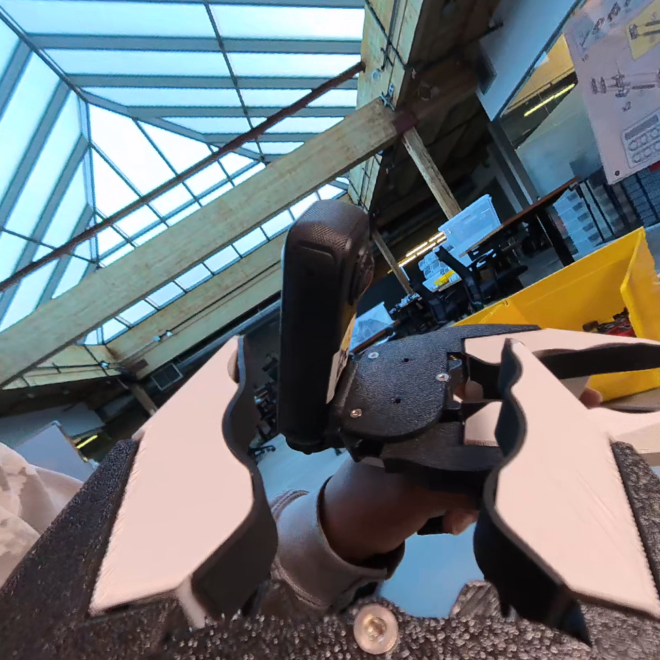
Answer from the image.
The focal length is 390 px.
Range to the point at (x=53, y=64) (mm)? 5196 millimeters
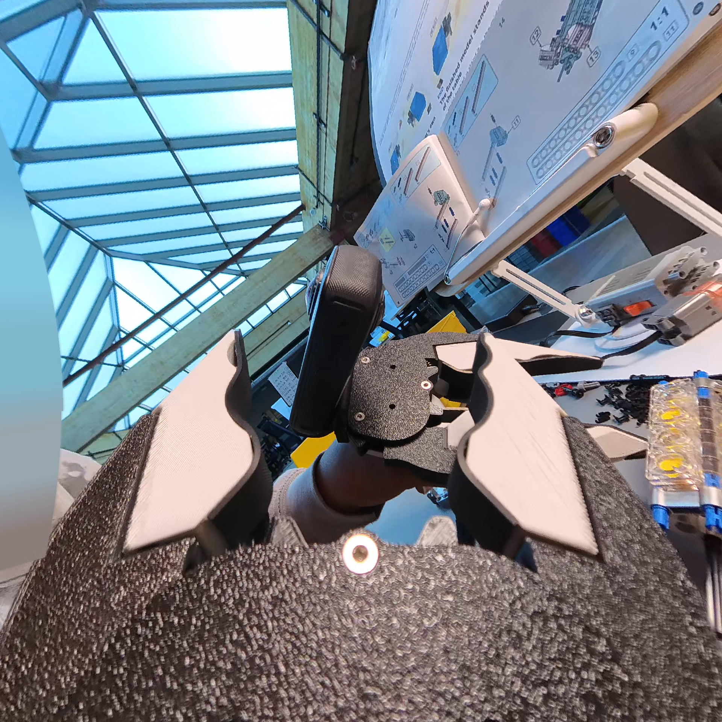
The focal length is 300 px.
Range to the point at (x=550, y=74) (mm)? 206 millimeters
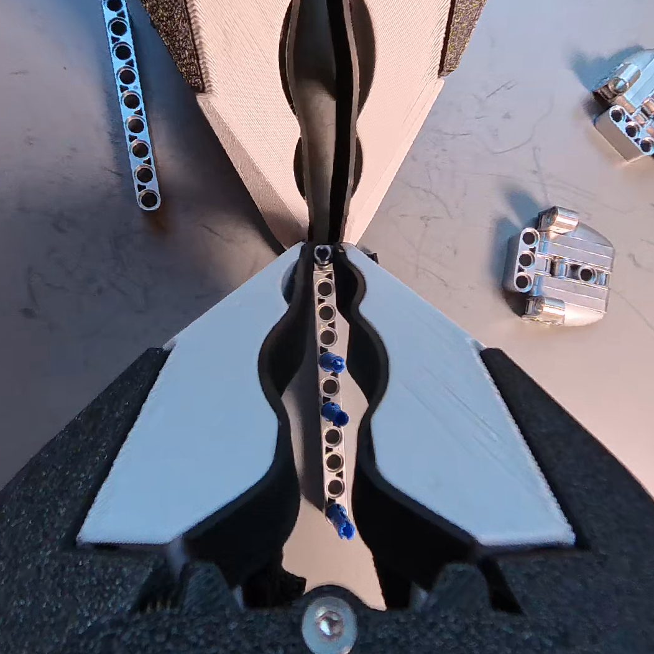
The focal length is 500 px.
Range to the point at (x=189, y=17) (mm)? 108 millimeters
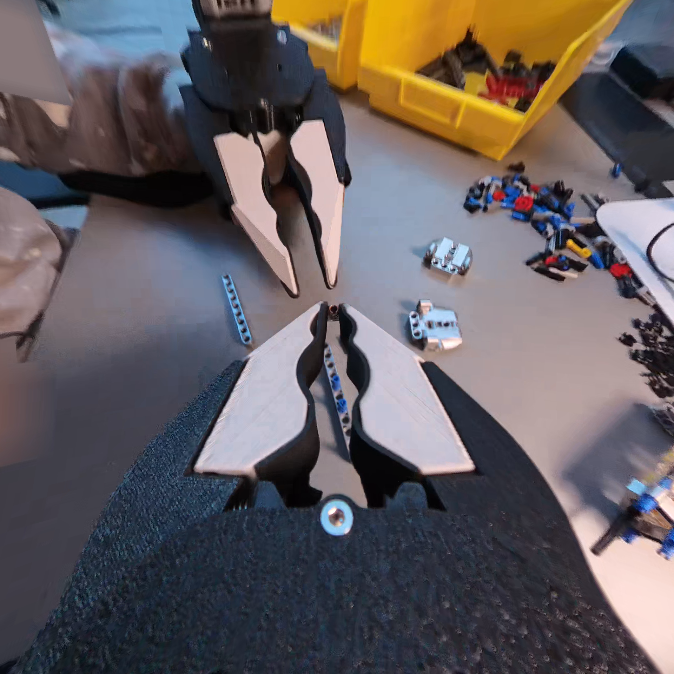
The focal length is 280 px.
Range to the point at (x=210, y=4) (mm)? 154 millimeters
